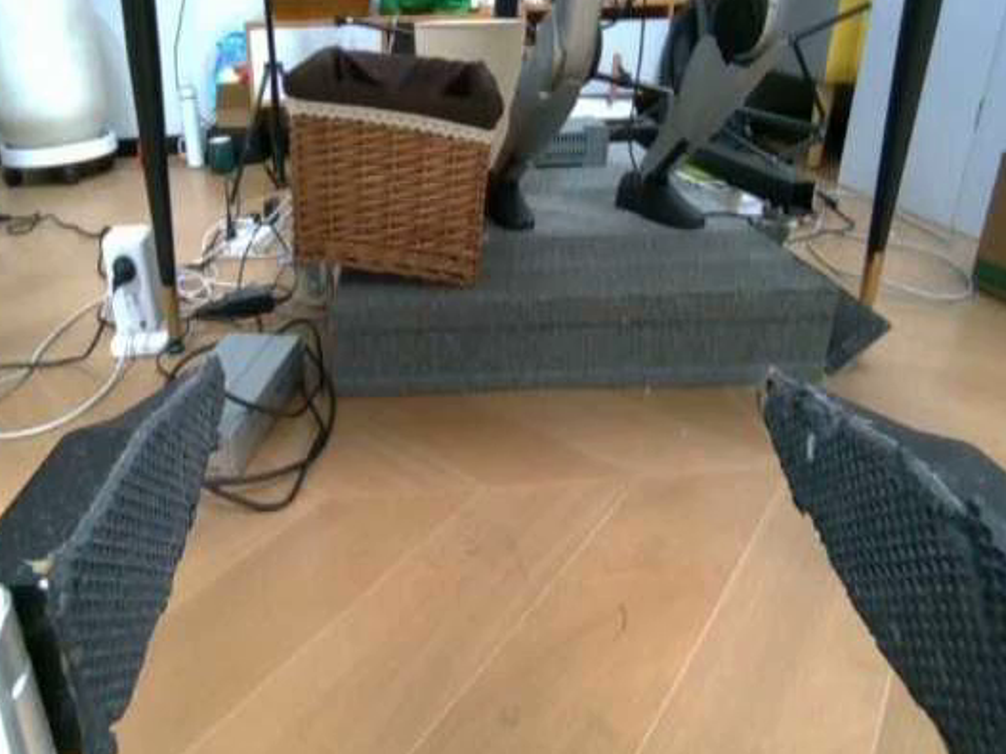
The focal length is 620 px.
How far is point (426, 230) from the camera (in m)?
0.93
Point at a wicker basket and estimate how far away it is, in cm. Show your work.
Location: (388, 184)
Edges: (294, 181), (483, 205)
Span in pixels = √((483 − 294)² + (205 − 181)²) = 191 px
Real span ≈ 28.3 cm
Depth = focal length × real span / span in pixels = 620 × 28.3 / 191 = 91.9 cm
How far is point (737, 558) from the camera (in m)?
0.66
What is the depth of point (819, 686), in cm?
53.4
